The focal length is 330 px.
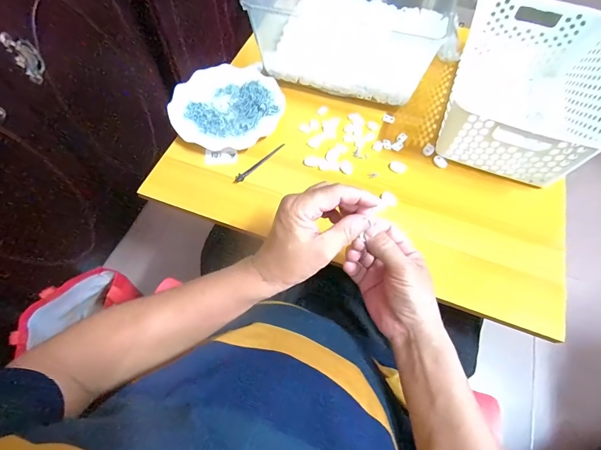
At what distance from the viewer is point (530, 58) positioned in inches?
23.71

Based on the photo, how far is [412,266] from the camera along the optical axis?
32.2cm

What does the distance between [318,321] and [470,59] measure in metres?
0.577

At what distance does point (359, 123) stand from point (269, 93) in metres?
0.160

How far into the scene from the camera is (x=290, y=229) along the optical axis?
307 mm

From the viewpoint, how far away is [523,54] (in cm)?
60.1

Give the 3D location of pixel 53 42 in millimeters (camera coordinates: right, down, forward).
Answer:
(-466, -344, 620)

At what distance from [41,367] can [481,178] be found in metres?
0.585

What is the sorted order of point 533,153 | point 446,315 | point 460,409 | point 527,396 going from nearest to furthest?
point 460,409 < point 533,153 < point 446,315 < point 527,396

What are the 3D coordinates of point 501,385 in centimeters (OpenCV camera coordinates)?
(55.3, 44.3, 90.5)

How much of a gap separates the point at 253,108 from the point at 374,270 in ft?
1.128

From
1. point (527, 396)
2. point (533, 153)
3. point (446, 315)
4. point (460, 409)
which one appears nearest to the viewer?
point (460, 409)

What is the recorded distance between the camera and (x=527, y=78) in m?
0.630

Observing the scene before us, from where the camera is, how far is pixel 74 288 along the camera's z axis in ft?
2.284

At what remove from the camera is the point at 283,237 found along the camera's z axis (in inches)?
12.17

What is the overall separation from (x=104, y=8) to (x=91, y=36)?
6.4cm

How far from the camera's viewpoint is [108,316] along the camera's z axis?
12.30 inches

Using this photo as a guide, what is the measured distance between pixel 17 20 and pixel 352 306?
715 millimetres

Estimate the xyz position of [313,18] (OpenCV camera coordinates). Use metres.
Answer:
(0.025, -0.406, 0.643)

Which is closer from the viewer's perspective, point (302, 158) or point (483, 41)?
point (302, 158)

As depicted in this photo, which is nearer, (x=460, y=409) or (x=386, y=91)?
(x=460, y=409)

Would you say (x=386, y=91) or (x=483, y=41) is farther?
(x=483, y=41)

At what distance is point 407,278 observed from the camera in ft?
1.041
